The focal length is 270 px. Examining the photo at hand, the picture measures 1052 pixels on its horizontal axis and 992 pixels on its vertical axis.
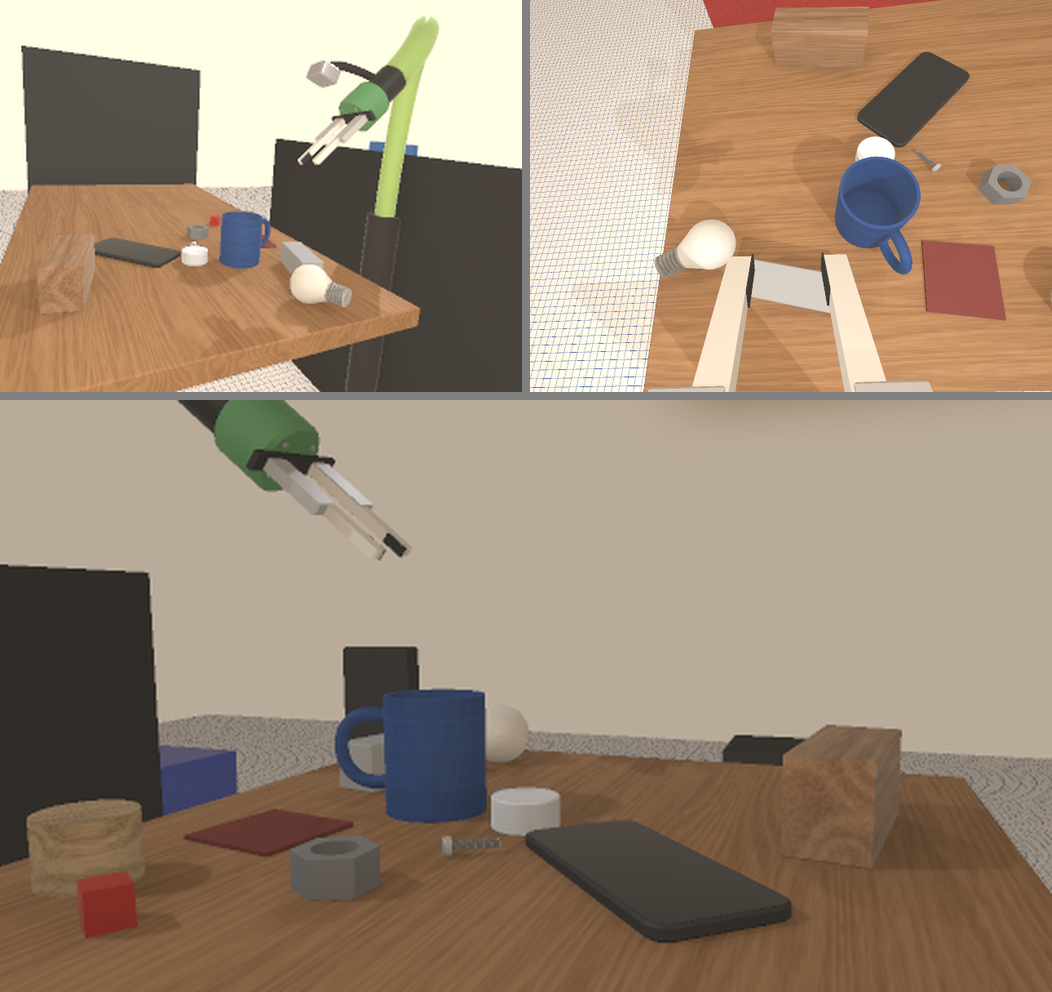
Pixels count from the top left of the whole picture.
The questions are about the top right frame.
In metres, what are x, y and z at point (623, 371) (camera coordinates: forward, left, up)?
(0.906, 0.559, -0.587)

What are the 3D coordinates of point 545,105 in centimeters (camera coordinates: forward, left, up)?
(141.5, 127.7, 47.4)

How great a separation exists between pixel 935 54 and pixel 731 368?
0.47 meters

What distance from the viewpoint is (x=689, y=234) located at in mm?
280

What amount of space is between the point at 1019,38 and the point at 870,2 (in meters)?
0.30

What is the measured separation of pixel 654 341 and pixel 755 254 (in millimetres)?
139

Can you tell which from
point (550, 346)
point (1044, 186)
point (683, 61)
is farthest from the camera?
point (683, 61)

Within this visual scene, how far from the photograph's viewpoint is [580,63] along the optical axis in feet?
4.96

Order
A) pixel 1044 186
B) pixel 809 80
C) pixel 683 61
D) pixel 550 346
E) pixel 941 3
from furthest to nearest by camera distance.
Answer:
pixel 683 61, pixel 550 346, pixel 941 3, pixel 809 80, pixel 1044 186

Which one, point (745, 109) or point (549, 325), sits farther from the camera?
point (549, 325)

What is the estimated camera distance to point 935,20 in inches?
16.74

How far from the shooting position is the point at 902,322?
27.3cm

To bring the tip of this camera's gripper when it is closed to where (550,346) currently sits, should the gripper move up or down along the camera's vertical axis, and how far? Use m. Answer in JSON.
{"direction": "down", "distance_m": 0.500}

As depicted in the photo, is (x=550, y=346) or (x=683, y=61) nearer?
(x=550, y=346)

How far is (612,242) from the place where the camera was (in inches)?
42.78

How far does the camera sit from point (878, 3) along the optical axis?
0.57m

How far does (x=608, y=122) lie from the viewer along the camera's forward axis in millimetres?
1328

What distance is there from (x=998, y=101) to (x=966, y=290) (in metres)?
0.25

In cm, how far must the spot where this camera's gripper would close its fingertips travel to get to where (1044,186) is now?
34.8

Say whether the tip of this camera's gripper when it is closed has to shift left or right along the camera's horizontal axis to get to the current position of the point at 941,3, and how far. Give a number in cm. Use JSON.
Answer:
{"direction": "right", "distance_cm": 24.4}

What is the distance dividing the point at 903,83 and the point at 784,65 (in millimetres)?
178

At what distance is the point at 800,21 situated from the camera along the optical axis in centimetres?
36.9

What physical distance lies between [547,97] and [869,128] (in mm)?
1812

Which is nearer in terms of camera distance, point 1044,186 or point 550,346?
point 1044,186

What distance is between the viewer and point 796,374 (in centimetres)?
26.6

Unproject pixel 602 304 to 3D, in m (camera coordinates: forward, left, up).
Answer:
(0.998, 0.694, -0.397)

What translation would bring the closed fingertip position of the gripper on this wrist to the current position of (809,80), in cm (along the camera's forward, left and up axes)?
(27.9, -2.9, 20.2)
